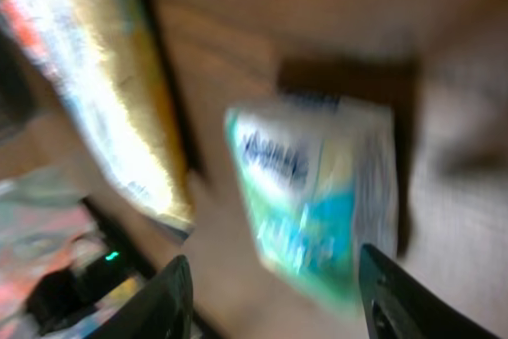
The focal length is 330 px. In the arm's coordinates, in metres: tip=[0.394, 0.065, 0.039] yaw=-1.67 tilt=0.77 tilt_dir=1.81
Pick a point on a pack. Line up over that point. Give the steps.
Pack: pixel (314, 204)
Spot straight below the gripper: (301, 242)
Gap right in the picture ≈ 0.000 m
Gap up in the picture ≈ 0.015 m
Picture right, in the arm's axes = (cos(yaw), sin(yaw)) = (cos(-1.67), sin(-1.67)) = (-0.099, -0.995)
Picture up, in the arm's axes = (-sin(yaw), cos(yaw)) = (0.995, -0.099)
Move = gap right × picture right + gap up × picture up = 0.000 × (-0.099, -0.995) + 0.015 × (0.995, -0.099) = (0.015, -0.001) m
New position = tip + move = (0.394, 0.065) + (0.015, -0.001) = (0.409, 0.064) m
Length of the move = √(0.015² + (-0.001)²) = 0.015 m
Lined up before moving (within 0.02 m)? 0.015 < 0.02, so yes
